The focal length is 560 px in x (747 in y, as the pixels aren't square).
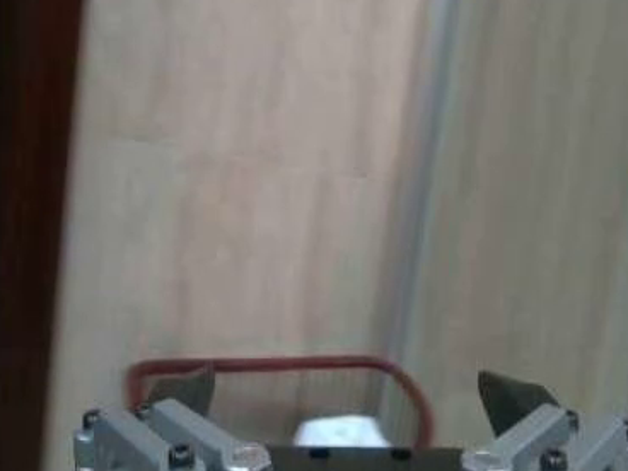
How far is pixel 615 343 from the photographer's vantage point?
1368 millimetres

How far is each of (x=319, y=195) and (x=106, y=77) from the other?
306 mm

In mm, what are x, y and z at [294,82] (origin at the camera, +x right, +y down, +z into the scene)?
(-24, -149, 711)

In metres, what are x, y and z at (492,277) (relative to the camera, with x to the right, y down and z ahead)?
(0.334, 0.058, 1.031)

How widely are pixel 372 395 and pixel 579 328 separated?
690 mm

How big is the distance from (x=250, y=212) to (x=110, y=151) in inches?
7.24

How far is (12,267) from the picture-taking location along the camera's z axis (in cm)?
53.8

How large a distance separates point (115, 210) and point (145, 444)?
501 millimetres

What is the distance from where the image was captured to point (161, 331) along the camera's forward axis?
660mm

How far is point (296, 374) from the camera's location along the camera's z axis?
76.5 centimetres

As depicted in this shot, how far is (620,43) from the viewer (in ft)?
3.927

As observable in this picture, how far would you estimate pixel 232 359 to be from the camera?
0.705 m

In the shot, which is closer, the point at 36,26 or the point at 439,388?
the point at 36,26

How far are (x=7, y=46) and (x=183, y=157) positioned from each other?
19.6cm

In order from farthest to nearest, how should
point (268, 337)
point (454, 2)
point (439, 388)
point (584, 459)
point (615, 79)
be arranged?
point (615, 79)
point (439, 388)
point (454, 2)
point (268, 337)
point (584, 459)

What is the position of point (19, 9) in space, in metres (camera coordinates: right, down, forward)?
(-0.272, -0.157, 0.507)

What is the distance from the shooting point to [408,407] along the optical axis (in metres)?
0.839

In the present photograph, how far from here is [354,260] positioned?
2.709 feet

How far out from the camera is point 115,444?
5.67 inches

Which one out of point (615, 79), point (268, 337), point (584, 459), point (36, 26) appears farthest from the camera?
point (615, 79)

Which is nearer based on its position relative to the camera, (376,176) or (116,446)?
(116,446)

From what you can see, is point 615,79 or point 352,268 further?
point 615,79

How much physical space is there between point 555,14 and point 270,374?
749 millimetres
